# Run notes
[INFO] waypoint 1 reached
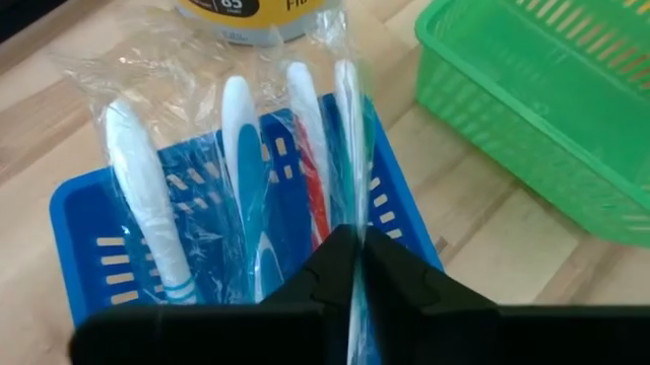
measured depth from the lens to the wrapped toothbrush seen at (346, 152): 4.2 inches
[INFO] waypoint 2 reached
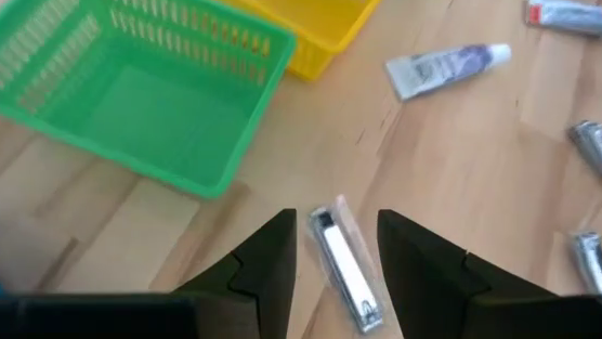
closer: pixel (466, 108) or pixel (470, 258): Pixel (470, 258)
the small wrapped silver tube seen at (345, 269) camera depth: 8.5 inches
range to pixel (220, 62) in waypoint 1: 7.2 inches
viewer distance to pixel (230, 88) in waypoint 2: 10.0 inches
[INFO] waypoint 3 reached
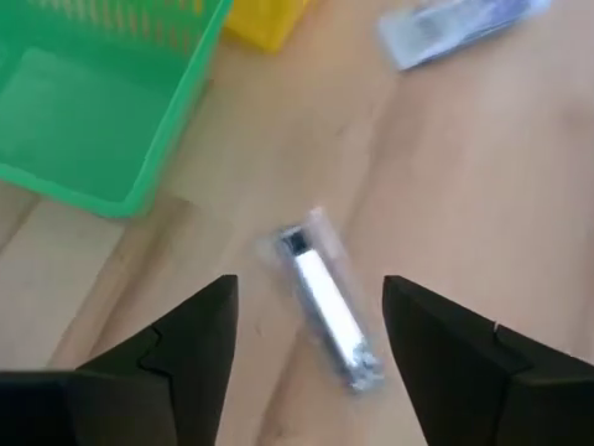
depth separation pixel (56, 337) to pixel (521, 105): 2.8 inches
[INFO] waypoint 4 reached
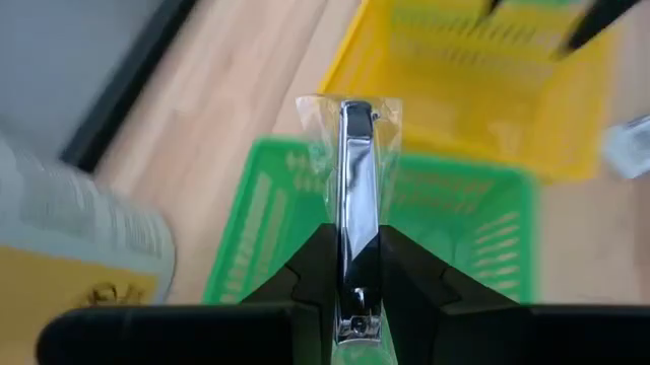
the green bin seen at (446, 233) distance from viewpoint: 8.4 inches
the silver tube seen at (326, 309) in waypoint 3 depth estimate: 7.0 inches
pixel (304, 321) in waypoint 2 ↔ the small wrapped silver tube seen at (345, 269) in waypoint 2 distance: 1.5 inches
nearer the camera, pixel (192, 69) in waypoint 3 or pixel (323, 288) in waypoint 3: Pixel (192, 69) in waypoint 3
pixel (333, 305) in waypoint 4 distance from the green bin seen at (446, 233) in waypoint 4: 5.9 inches
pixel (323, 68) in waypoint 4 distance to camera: 11.0 inches
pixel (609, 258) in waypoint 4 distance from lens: 7.8 inches
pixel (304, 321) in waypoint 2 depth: 8.3 inches
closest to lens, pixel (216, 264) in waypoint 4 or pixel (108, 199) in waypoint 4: Pixel (216, 264) in waypoint 4
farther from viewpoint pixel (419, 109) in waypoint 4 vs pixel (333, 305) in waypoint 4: Pixel (419, 109) in waypoint 4
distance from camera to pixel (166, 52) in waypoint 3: 8.0 inches
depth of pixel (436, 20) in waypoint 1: 5.3 inches
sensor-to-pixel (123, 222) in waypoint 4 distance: 7.7 inches
